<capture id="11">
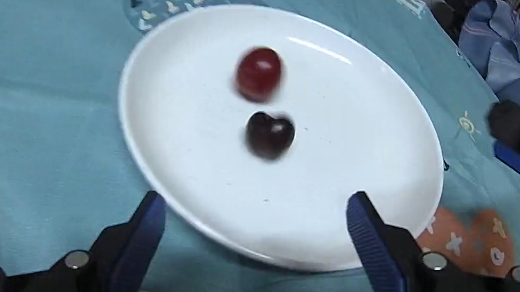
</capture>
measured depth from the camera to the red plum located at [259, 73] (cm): 24.7
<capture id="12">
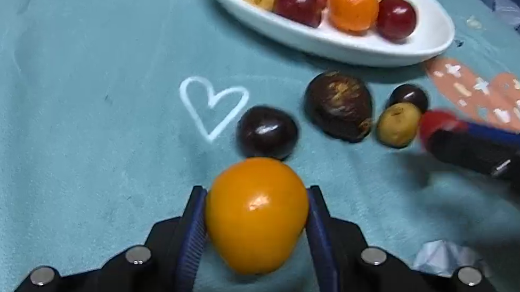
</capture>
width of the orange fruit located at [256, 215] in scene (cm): 3.6
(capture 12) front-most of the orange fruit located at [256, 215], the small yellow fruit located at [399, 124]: orange fruit
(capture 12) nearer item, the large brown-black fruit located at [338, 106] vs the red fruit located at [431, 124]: red fruit
